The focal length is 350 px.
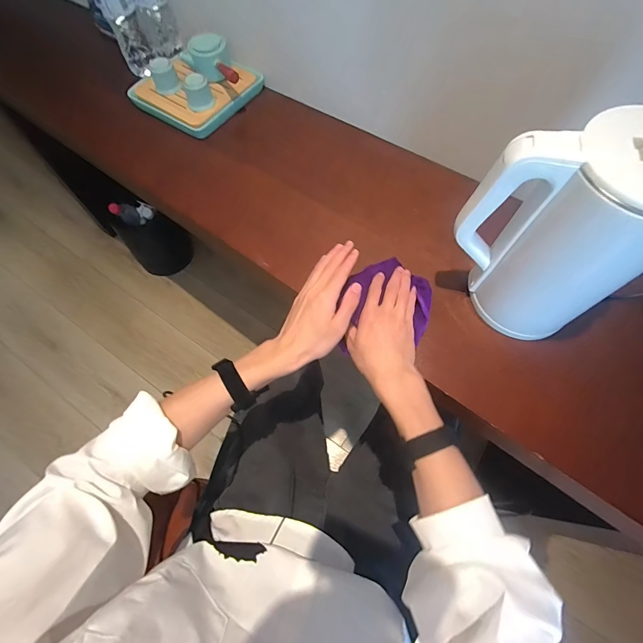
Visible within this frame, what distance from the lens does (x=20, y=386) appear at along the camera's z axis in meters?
1.415

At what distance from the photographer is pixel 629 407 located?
1.495 ft

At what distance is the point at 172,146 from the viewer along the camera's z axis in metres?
0.648

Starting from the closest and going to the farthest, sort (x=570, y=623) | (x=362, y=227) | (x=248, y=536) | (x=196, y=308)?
(x=248, y=536), (x=362, y=227), (x=570, y=623), (x=196, y=308)

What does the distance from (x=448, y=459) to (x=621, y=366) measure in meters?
0.314

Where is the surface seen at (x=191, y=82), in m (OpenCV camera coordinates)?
(-0.244, -0.448, 0.648)

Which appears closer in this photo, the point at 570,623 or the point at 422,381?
the point at 422,381

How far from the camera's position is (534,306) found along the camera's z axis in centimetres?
46.0

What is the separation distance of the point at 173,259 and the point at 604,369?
1.303 meters

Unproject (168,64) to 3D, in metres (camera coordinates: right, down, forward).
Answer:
(-0.300, -0.502, 0.677)

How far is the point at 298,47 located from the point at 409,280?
56.1 cm

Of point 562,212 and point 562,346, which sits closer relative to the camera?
point 562,212

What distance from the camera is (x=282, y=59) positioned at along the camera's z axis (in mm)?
716

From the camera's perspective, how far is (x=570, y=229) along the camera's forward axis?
1.177 feet

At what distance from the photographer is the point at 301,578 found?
0.393 m

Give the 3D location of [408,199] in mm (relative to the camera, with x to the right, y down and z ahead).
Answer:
(153, -214, 609)

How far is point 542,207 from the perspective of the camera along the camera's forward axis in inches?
13.69

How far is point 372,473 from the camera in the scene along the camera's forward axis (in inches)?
24.15

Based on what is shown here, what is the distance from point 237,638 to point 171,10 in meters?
1.034

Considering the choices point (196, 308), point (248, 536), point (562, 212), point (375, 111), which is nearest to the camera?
point (562, 212)

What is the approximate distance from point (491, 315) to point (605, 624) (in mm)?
1030

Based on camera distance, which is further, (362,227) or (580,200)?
(362,227)

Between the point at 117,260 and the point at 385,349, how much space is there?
149.8 cm
